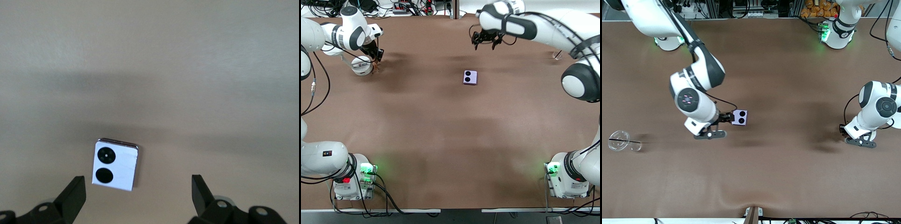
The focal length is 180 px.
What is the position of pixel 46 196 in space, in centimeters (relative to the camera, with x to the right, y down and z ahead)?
(-20.7, 16.6, 35.5)

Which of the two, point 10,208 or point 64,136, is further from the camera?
point 10,208

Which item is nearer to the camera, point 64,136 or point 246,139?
point 246,139

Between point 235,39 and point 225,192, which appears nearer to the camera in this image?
point 235,39

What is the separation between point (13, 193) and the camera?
0.362m

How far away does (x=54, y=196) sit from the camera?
353 mm

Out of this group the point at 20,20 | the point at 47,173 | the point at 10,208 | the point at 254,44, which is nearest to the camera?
the point at 254,44

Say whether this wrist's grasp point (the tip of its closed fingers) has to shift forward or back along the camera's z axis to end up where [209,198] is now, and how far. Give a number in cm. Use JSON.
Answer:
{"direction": "back", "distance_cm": 5.0}

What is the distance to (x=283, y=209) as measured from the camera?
31.2 cm

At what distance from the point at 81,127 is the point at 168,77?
17.1 cm

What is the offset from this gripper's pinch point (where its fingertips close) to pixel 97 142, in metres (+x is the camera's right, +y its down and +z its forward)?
(-0.077, -0.010, 0.134)

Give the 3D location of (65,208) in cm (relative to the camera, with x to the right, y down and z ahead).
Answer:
(-5.5, 6.1, 11.5)

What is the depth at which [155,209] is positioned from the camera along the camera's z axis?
13.30 inches

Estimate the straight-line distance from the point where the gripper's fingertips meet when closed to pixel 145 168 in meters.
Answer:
0.162

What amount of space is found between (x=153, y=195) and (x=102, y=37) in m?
0.284

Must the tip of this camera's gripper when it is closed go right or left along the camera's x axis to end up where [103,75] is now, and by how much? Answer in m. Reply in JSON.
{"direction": "left", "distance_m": 0.065}

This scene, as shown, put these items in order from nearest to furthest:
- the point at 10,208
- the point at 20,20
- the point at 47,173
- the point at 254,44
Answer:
the point at 254,44 → the point at 20,20 → the point at 47,173 → the point at 10,208

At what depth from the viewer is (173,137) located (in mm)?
302

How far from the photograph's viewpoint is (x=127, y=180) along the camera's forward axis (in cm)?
31.1

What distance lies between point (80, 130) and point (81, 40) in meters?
0.150

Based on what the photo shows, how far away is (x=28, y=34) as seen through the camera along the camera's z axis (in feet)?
0.940

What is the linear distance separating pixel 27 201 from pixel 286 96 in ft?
1.659

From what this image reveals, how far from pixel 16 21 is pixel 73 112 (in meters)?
0.166

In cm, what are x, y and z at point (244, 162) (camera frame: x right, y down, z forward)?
(15.7, 8.3, 29.9)

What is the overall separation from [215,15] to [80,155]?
1.035 ft

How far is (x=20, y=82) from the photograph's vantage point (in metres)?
0.306

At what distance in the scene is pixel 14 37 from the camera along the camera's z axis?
290mm
